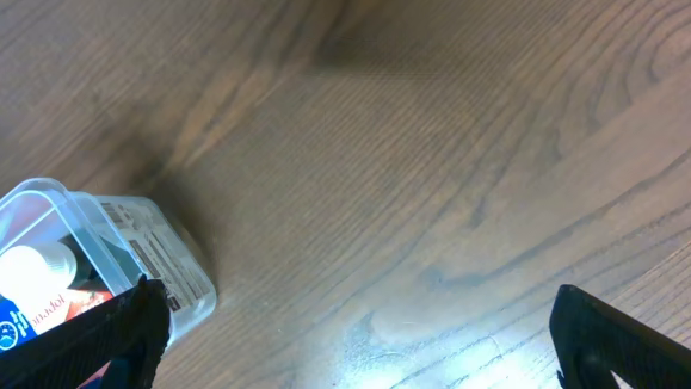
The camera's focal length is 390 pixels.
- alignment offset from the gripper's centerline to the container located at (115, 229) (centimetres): left: 15.0, then down: 5.8
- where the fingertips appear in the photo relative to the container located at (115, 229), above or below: below
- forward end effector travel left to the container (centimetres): 12.6
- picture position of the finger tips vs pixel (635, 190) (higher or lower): lower
